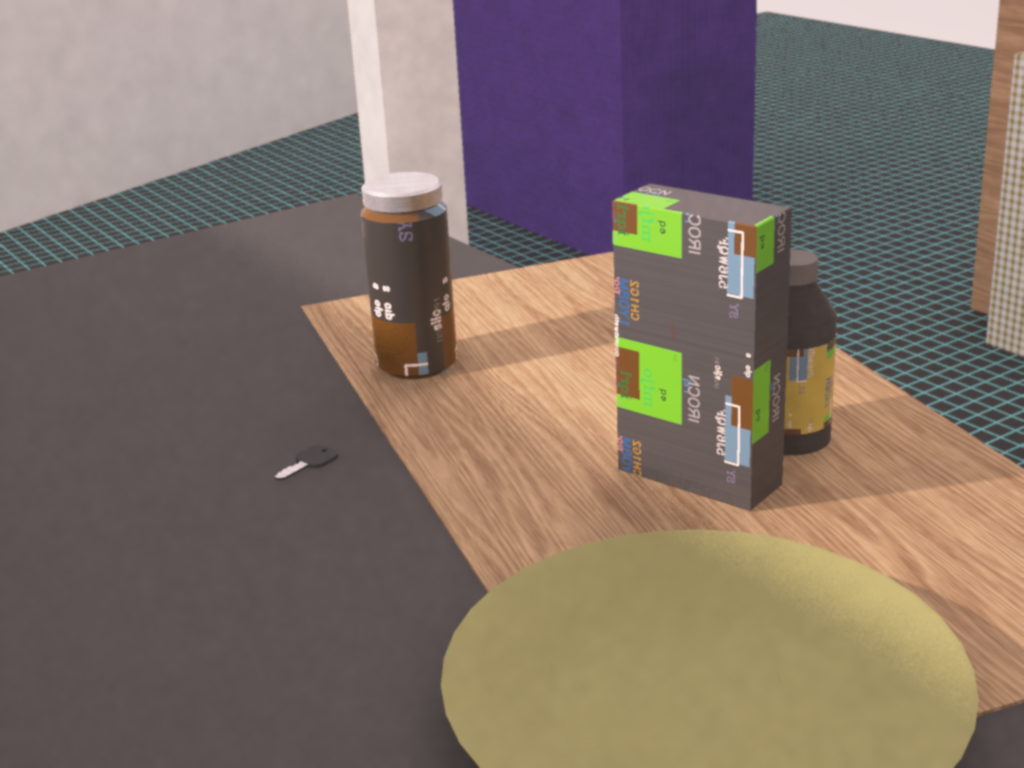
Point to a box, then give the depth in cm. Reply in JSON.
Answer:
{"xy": [701, 341], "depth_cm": 80.8}

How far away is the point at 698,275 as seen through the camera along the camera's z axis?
79.3 cm

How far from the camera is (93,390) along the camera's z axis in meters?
1.05

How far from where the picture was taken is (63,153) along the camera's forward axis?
4.40 metres

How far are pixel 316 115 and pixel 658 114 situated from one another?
2043mm

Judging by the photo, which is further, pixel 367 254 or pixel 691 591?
pixel 367 254

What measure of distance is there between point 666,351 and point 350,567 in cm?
22.3

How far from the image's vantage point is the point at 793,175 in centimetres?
439.8

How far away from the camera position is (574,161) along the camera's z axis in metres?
3.75

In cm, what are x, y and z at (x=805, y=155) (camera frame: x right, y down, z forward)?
(96.3, -75.0, 459.5)

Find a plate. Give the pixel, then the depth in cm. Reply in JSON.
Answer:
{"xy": [706, 661], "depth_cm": 69.4}

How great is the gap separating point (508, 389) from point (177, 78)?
157.40 inches

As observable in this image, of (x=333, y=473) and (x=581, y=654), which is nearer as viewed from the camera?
(x=581, y=654)

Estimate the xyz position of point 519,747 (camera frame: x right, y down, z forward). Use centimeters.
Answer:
(0.3, 16.3, 62.7)

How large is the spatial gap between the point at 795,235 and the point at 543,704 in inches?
132.04

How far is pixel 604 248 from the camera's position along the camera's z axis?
3.74 metres

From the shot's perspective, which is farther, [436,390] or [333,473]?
[436,390]

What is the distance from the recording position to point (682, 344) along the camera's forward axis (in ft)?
2.68

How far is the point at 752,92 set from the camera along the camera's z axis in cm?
374.9
